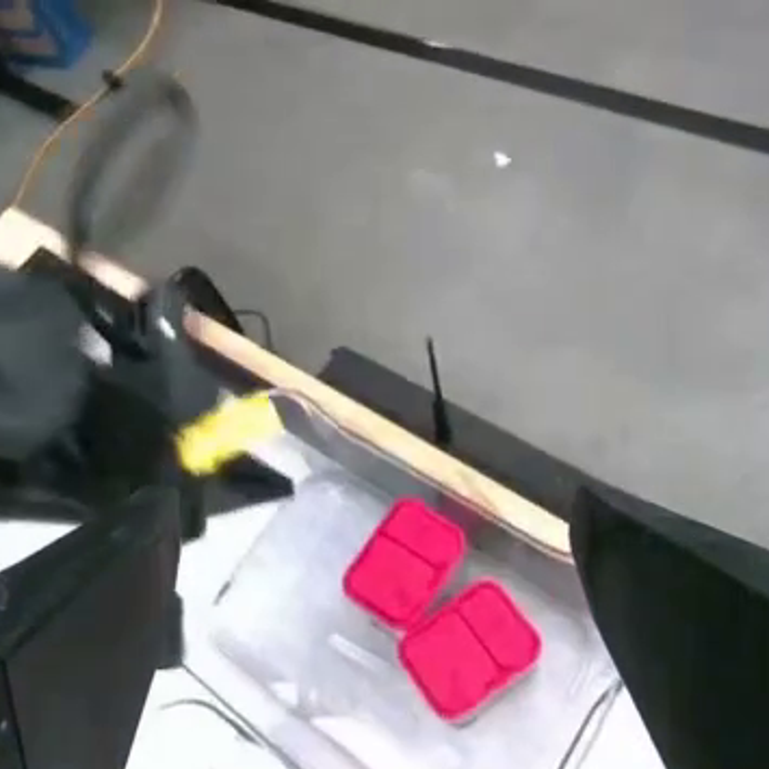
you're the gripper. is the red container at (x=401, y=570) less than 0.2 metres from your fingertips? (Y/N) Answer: N.
